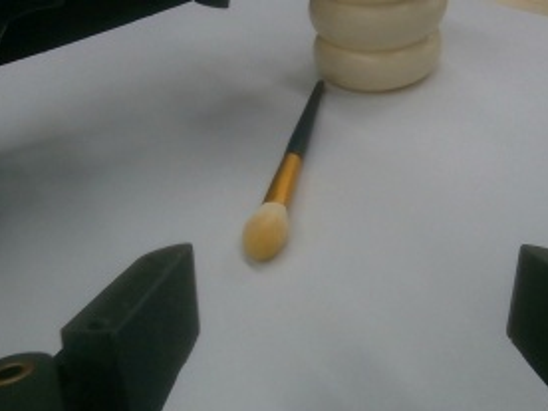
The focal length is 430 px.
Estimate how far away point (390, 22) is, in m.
0.291
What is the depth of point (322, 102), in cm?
33.3
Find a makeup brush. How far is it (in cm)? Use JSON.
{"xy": [269, 227], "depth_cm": 22.4}
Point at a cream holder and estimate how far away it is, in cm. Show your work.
Pixel: (376, 44)
Edge pixels: (314, 45), (439, 45)
Span in pixels = 439 − 314 = 125 px
Physical span ≈ 9.5 cm
Depth = focal length × physical span ÷ span in pixels = 430 × 9.5 ÷ 125 = 32.7 cm
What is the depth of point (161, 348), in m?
0.080
